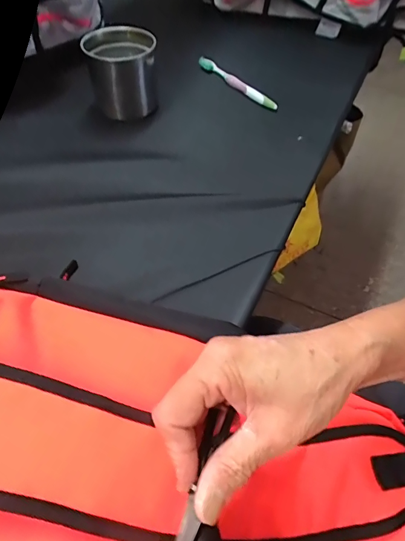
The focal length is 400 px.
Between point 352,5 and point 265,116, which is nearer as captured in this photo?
point 265,116

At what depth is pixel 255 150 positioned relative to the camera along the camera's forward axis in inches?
25.51

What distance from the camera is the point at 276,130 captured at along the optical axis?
618mm

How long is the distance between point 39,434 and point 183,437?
10.8 centimetres

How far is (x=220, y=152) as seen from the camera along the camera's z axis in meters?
0.69

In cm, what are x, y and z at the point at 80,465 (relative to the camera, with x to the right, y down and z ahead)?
(-8.0, 12.7, 25.9)

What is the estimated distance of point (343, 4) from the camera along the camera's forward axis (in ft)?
2.51

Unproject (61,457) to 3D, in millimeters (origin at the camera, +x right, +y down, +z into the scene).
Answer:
(-92, 122, 257)

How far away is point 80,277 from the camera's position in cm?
42.1

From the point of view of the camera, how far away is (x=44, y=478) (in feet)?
0.81

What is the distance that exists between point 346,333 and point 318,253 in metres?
1.23

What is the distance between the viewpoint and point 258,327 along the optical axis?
0.52 meters

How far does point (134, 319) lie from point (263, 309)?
0.97 m

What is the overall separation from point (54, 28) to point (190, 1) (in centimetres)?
40.5

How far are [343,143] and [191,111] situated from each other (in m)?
0.57

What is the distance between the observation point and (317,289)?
1.36 m

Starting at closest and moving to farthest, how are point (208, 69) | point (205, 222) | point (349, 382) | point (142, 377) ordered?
point (349, 382) → point (142, 377) → point (205, 222) → point (208, 69)

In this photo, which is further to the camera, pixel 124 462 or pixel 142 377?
pixel 142 377

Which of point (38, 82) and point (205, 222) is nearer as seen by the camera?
point (205, 222)

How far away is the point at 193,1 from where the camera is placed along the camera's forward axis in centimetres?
93.7

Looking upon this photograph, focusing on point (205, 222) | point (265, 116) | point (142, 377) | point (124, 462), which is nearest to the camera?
point (124, 462)

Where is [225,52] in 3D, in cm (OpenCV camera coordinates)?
(5.6, -53.5, 97.4)

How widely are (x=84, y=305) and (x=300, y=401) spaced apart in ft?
0.70
